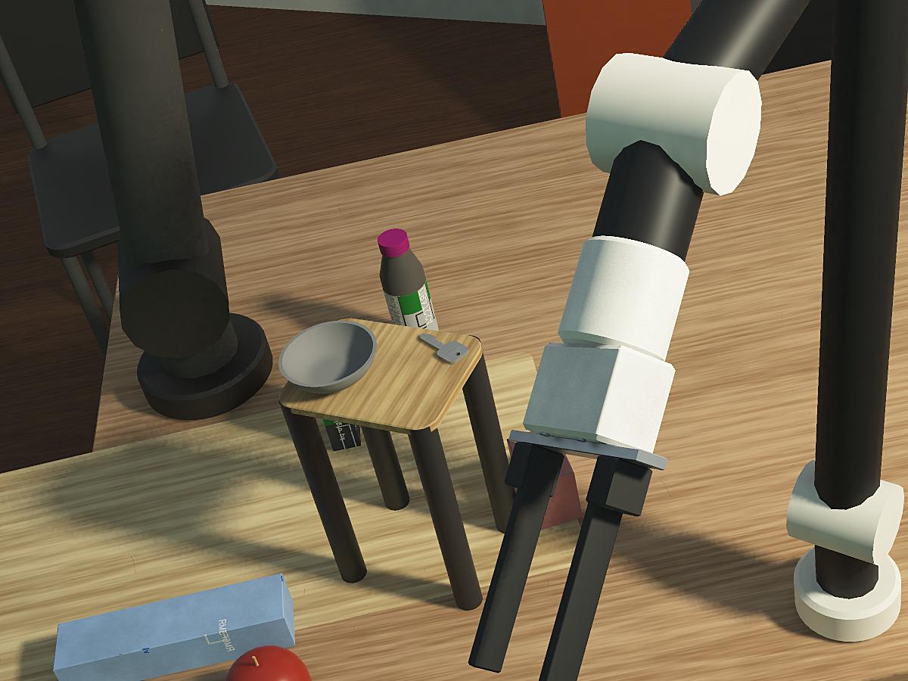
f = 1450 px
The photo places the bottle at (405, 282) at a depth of 144 cm.
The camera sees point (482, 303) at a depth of 155 cm.
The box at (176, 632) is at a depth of 122 cm.
